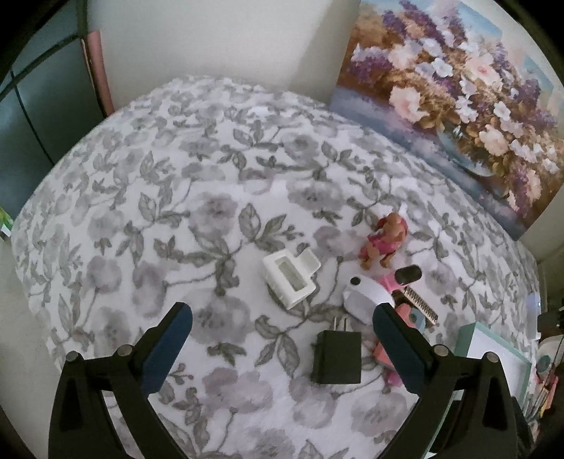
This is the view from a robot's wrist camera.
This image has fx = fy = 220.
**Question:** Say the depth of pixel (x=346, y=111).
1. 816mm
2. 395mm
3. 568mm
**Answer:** 2

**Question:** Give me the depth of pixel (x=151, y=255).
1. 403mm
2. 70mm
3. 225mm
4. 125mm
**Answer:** 3

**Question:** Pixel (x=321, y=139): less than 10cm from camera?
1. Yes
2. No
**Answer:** 2

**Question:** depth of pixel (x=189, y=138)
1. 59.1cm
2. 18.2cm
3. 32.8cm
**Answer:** 3

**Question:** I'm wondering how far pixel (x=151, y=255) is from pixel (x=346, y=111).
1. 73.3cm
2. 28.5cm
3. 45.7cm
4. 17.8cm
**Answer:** 3

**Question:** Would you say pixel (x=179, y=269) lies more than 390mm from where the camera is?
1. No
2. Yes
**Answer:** 1

